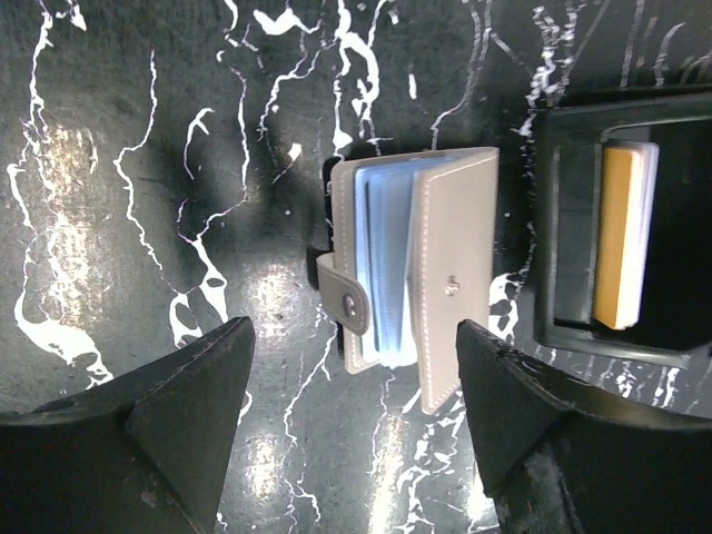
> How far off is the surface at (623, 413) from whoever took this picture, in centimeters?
approximately 7.1 cm
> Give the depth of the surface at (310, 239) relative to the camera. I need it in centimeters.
approximately 19.7 cm
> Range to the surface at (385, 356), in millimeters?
approximately 211 mm
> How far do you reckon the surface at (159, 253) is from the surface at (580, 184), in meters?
approximately 0.182 m
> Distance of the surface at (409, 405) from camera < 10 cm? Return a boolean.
false
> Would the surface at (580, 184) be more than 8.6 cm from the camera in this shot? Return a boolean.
true
